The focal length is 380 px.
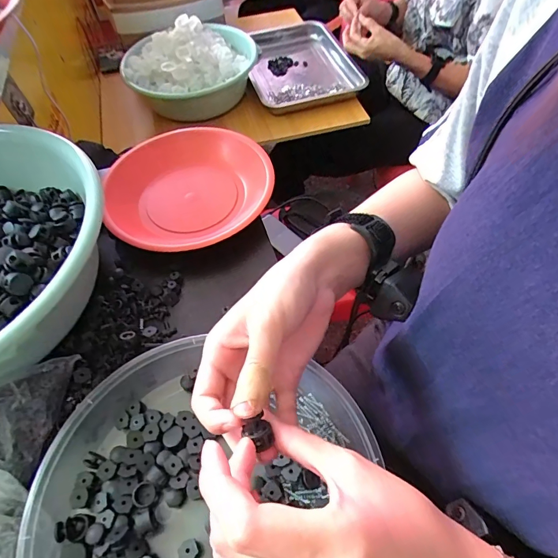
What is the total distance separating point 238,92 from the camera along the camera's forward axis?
2.906 feet

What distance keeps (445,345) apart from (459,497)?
0.358 ft

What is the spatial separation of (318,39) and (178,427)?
1181mm

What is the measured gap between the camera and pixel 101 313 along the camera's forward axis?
36.4cm

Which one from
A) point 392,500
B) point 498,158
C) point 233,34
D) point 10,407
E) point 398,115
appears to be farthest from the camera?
point 398,115

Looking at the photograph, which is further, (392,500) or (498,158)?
(498,158)

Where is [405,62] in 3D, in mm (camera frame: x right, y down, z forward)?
(309, -529, 944)

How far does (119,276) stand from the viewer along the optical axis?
397 millimetres

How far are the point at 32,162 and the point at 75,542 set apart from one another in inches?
13.93

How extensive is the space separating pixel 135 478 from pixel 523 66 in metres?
0.363

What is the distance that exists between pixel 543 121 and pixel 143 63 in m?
0.929

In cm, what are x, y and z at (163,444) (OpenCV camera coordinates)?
(-9.0, 12.7, 29.2)

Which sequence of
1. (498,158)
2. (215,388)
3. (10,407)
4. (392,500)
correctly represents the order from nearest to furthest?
(392,500)
(498,158)
(215,388)
(10,407)

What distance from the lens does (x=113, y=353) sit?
0.346m

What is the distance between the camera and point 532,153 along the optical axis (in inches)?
7.20

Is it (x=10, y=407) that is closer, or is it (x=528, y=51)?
(x=528, y=51)

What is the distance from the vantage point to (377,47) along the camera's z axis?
90.8 cm

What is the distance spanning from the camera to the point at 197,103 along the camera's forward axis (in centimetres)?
84.8

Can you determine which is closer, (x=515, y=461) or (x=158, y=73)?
(x=515, y=461)

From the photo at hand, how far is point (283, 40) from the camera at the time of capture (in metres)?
1.147

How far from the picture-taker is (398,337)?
0.279m

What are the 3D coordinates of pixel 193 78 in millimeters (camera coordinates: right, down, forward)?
(-189, -439, 846)

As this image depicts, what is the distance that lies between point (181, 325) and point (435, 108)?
3.261ft
